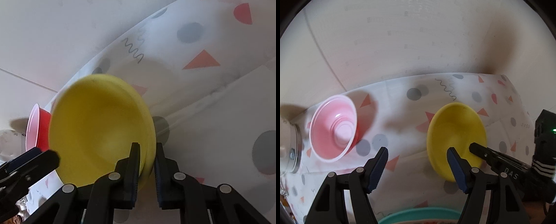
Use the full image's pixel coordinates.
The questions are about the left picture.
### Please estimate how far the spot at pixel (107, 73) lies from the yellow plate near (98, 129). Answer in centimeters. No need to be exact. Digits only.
9

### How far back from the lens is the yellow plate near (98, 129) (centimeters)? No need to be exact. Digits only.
16

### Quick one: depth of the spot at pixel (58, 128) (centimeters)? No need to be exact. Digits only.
15

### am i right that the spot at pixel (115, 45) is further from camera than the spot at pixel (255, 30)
Yes.

